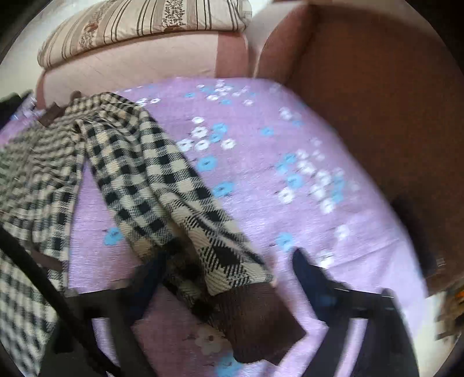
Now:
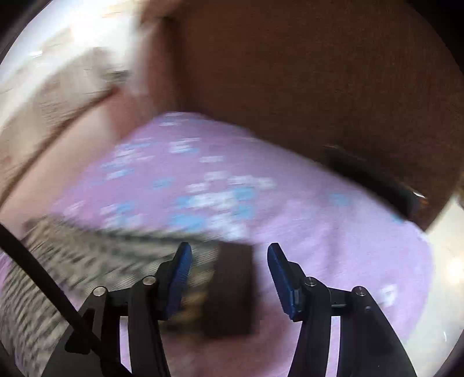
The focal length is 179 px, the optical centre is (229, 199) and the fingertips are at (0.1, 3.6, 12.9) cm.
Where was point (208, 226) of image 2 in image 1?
[307, 189]
